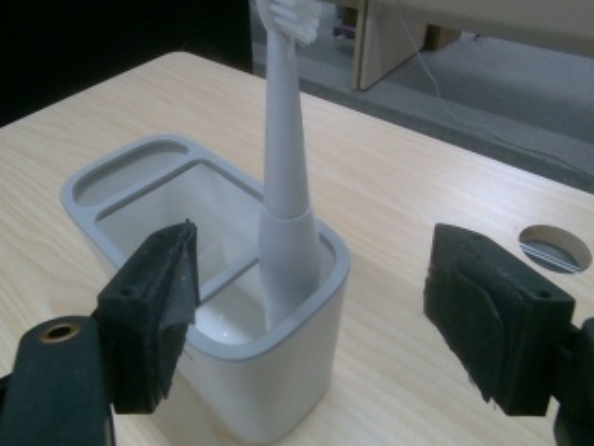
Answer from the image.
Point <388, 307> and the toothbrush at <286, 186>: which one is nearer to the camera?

The toothbrush at <286, 186>.

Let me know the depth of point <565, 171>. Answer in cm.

Roughly 146.9 cm.

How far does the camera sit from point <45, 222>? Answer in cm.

Roughly 34.3 cm.

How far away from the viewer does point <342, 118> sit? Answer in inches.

Roughly 17.9 in.

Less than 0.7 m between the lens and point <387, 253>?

Yes.

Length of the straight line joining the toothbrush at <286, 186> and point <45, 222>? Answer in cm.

Roughly 30.4 cm.

